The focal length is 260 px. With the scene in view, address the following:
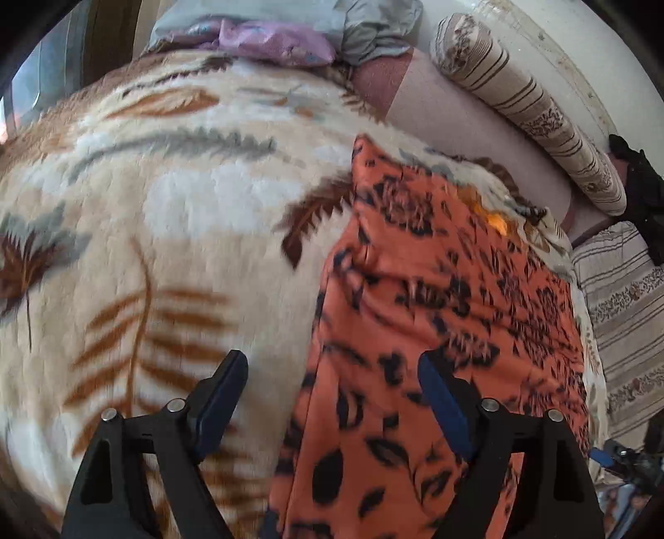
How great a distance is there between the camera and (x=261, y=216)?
0.584ft

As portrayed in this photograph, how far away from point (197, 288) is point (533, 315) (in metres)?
0.34

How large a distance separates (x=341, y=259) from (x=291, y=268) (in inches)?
1.32

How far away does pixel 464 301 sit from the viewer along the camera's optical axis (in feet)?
0.62

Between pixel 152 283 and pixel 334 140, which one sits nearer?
pixel 152 283

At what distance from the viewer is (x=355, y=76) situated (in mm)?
404

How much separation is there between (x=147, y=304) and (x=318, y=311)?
9.9cm

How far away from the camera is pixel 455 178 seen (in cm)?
38.9

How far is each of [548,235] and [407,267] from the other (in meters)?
0.62

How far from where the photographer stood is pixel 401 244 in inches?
7.44

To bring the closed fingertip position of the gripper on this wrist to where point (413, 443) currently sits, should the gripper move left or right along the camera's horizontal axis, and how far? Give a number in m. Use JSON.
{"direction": "right", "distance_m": 0.047}

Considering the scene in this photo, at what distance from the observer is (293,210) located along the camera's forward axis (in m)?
0.19

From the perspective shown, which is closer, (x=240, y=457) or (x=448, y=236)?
(x=240, y=457)

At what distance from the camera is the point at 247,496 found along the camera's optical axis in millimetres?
84

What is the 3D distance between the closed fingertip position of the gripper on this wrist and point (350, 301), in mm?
38

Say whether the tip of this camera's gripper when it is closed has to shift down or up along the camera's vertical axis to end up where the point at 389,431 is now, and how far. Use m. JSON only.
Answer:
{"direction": "down", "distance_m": 0.045}

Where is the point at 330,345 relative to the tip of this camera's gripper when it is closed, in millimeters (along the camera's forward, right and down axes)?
(3, 0, -2)

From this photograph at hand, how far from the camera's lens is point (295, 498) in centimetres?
8.7

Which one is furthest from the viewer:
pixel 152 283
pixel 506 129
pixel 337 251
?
pixel 506 129

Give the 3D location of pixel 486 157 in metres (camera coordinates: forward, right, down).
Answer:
(0.448, 0.353, -0.290)

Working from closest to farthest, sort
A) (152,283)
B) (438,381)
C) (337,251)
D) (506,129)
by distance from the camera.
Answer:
1. (438,381)
2. (152,283)
3. (337,251)
4. (506,129)

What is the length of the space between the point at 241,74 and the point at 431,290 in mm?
460

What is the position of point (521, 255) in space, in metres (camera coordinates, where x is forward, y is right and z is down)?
(0.297, 0.280, -0.043)

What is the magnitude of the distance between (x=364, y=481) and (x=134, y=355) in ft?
0.43

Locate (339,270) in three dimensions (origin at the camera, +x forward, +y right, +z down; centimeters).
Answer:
(16.0, 0.5, -0.9)

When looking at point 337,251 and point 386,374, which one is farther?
point 337,251

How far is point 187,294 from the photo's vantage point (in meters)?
0.13
